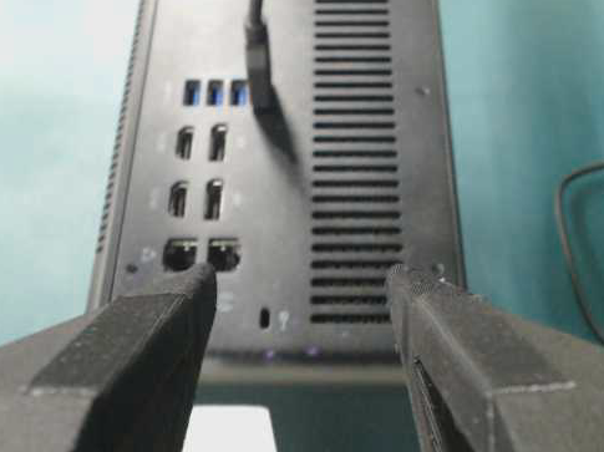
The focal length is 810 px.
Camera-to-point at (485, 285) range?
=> About 46.3 centimetres.
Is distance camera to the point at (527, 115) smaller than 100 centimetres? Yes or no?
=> yes
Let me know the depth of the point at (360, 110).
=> 28.9 centimetres.
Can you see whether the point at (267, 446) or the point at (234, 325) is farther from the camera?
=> The point at (267, 446) is further.
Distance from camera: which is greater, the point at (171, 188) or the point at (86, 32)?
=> The point at (86, 32), by depth.
